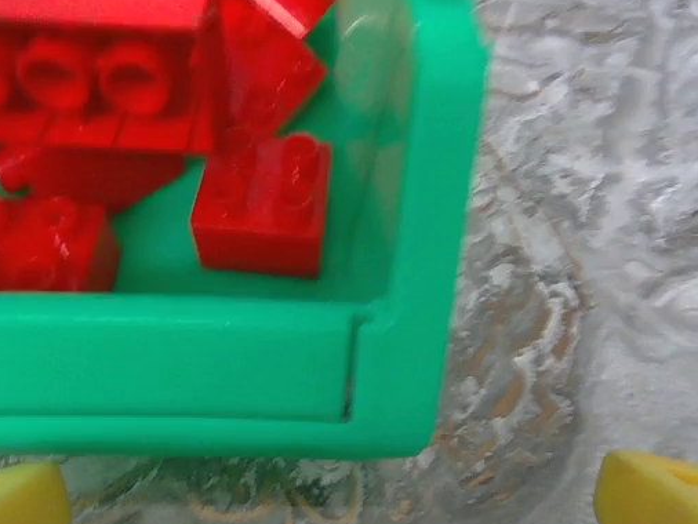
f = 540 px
How far from the camera would you say the spot at pixel (x=421, y=266) is? Use a full sentence.
The spot at pixel (x=421, y=266) has a depth from the camera of 82 mm.
Compare the spot at pixel (x=113, y=498) with the spot at pixel (x=626, y=97): which one is closer to the camera? Use a full sentence.
The spot at pixel (x=113, y=498) and the spot at pixel (x=626, y=97) differ in depth, and the closer of them is the spot at pixel (x=113, y=498).
If I drew a straight line from the spot at pixel (x=421, y=266) to the spot at pixel (x=609, y=11), how long would it be? Use a full sentence.
In the real scene, the spot at pixel (x=421, y=266) and the spot at pixel (x=609, y=11) are separated by 206 mm, point to point.
Check which of the spot at pixel (x=261, y=196) and the spot at pixel (x=257, y=446) is farther from the camera. Use a full sentence.
Of the two, the spot at pixel (x=261, y=196) and the spot at pixel (x=257, y=446), the farther is the spot at pixel (x=261, y=196).
From this vantage point, how far off is the spot at pixel (x=609, y=11)? Use a full sentence.
The camera is separated from the spot at pixel (x=609, y=11) by 231 mm.
